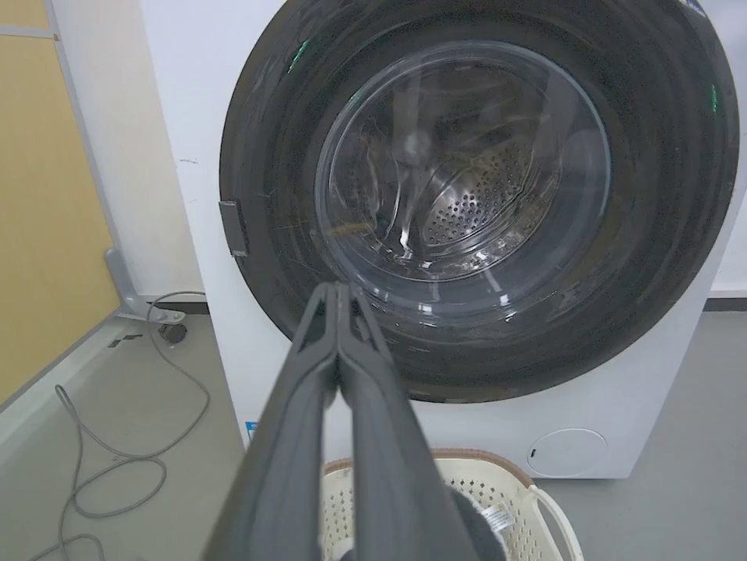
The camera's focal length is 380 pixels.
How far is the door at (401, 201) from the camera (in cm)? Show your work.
Actual size ≈ 48.9 cm
Opposite edges: (222, 201), (729, 201)
Size in the image = 729 - 222 = 507 px
Depth = focal length × actual size / size in the image = 380 × 48.9 / 507 = 36.7 cm
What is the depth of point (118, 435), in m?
0.788
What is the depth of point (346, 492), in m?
0.517
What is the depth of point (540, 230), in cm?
44.4
